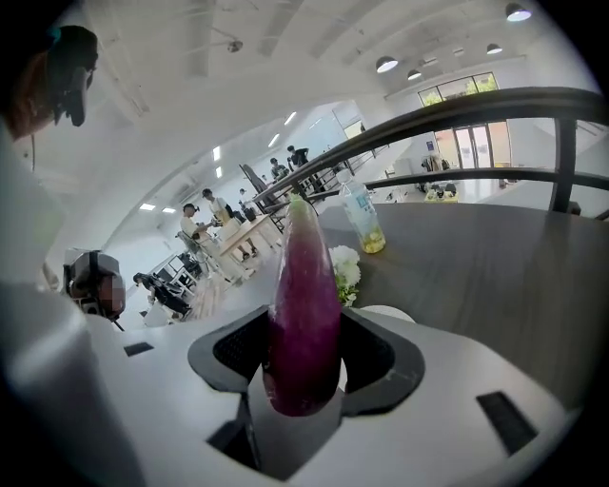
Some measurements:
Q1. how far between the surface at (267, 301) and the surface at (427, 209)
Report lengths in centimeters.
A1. That's roughly 56.1 cm.

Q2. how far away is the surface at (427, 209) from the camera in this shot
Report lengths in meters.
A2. Approximately 0.339 m.

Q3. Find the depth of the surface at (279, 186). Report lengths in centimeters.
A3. Close to 129.9 cm.

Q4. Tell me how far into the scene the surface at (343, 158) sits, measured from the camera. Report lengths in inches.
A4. Roughly 23.7 in from the viewpoint.

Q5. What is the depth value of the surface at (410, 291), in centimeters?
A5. 21.9 cm.

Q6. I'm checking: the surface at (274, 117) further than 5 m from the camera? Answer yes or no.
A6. no

